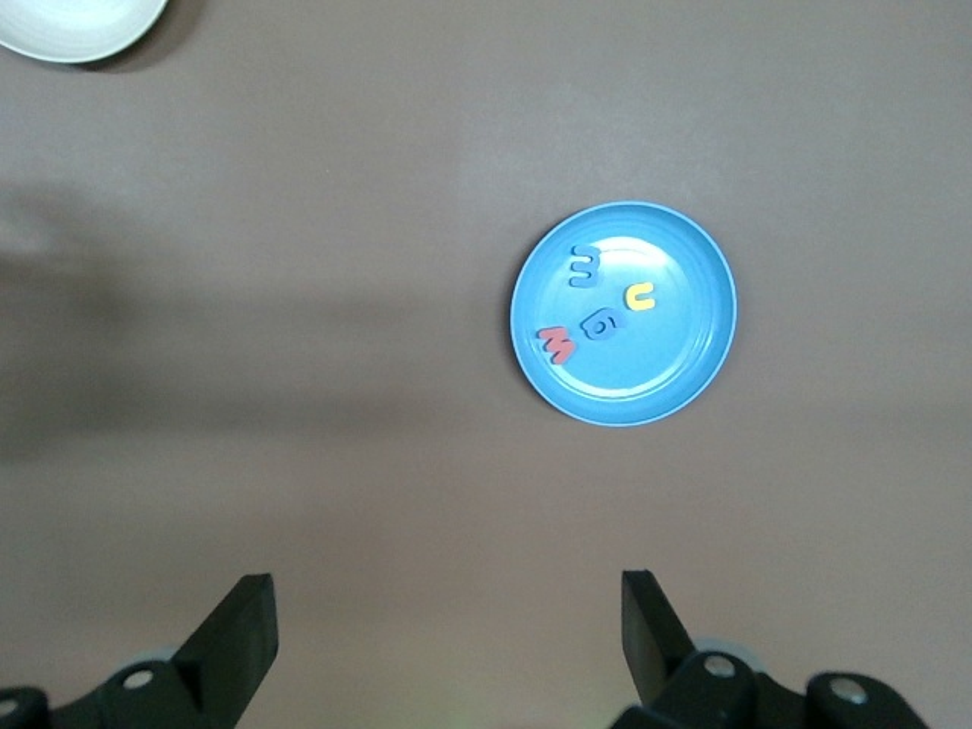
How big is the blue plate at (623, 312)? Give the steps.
True span ≈ 19.7 cm
Opposite edges: (623, 202), (623, 426)
Apparent span = 426 - 202 = 224 px
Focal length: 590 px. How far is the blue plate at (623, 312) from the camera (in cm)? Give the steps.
Depth = focal length × true span / apparent span = 590 × 19.7 / 224 = 51.9 cm
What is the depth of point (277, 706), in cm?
62.5
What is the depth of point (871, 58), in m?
0.489
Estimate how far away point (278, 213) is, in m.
0.510
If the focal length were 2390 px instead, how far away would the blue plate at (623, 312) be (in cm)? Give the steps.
Depth = focal length × true span / apparent span = 2390 × 19.7 / 224 = 210.2 cm
